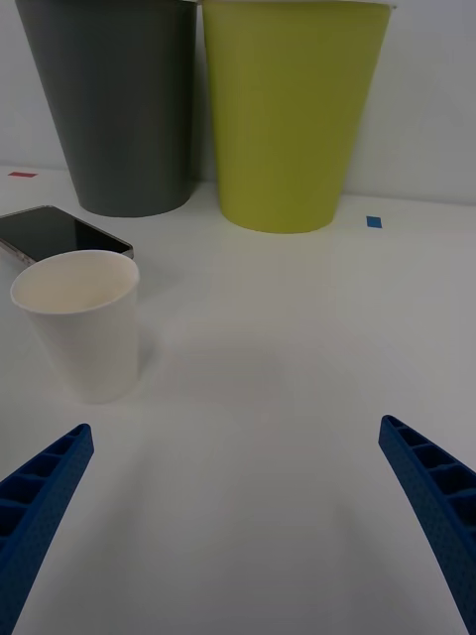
Relative to the black phone at column 30, row 236, the gray bin at column 119, row 95 is on the right in the image.
the paper cup at column 86, row 316 is the destination; in depth from the camera, the gray bin at column 119, row 95 goes closer
To be in the horizontal centre of the wrist-camera image, the paper cup at column 86, row 316 would need to be nudged to the right.
Against the paper cup at column 86, row 316, in depth from the camera, the black phone at column 30, row 236 is farther.
The vertical direction in the picture that takes the gray bin at column 119, row 95 to the black phone at column 30, row 236 is down.
